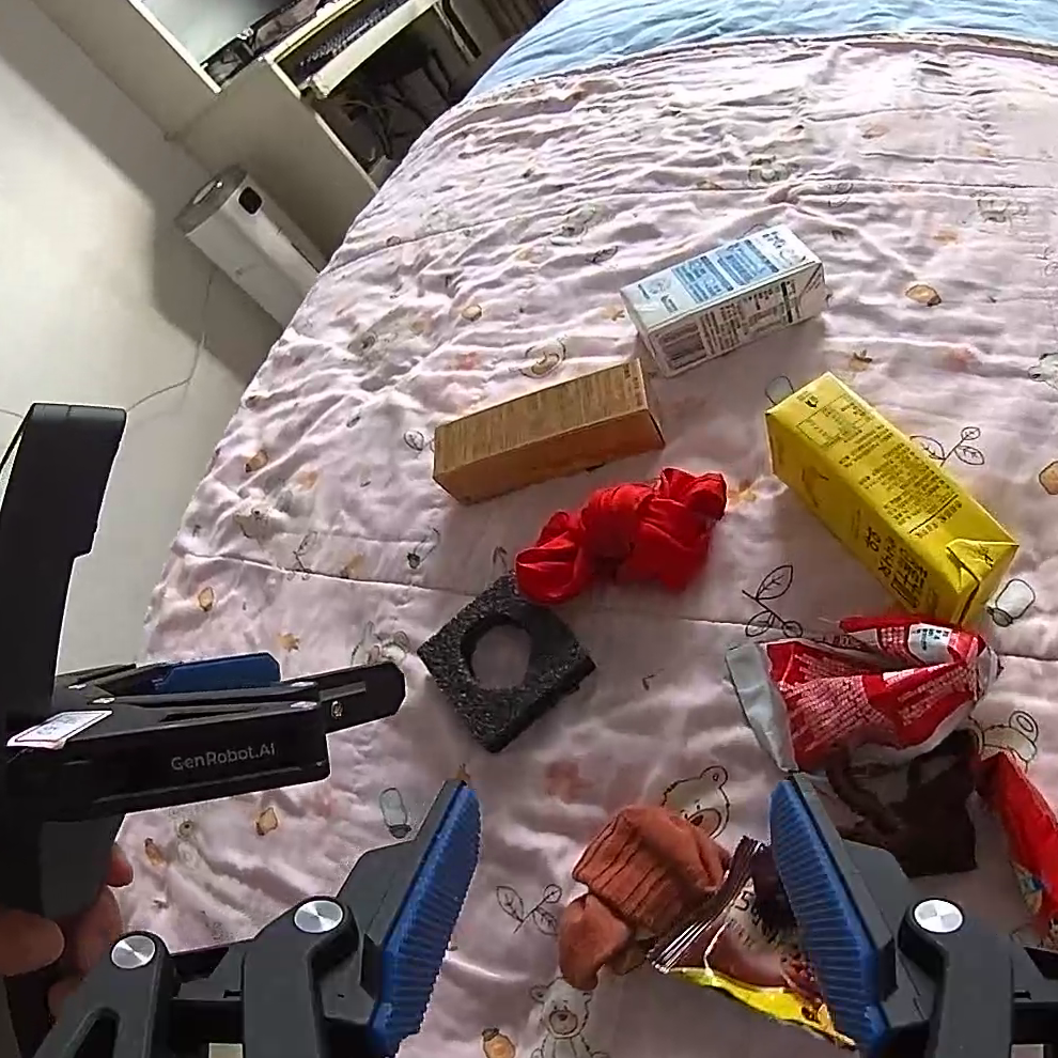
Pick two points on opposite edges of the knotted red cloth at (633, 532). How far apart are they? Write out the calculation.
Actual span ≈ 8.8 cm
Edges: (534, 544), (714, 524)
Span in pixels = √((714 - 534)² + (544 - 524)²) = 181 px
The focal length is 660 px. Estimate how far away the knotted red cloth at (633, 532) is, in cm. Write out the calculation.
Depth = focal length · actual span / span in pixels = 660 · 8.8 / 181 = 32.1 cm
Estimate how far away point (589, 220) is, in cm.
45.1
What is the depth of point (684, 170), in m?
0.441
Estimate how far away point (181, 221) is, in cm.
104.6
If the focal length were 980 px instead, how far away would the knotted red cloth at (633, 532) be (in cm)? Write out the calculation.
Depth = focal length · actual span / span in pixels = 980 · 8.8 / 181 = 47.6 cm
